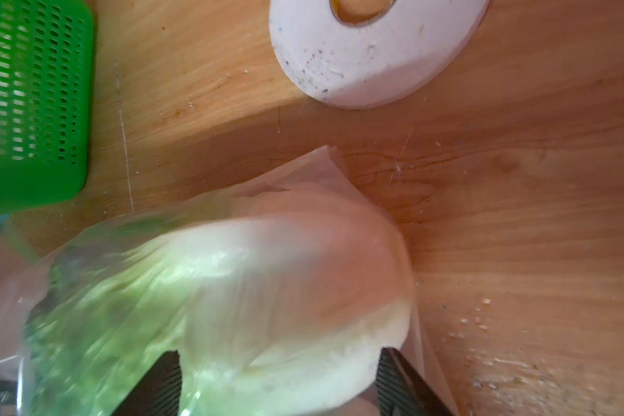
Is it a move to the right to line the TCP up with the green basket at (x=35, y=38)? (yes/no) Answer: no
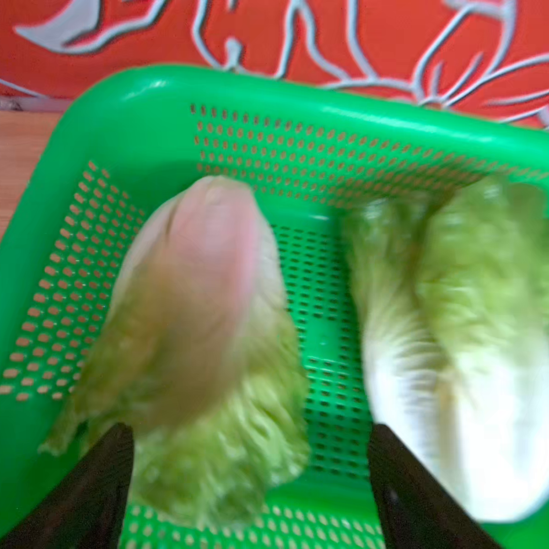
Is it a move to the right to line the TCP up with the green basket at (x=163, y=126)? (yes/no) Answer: no
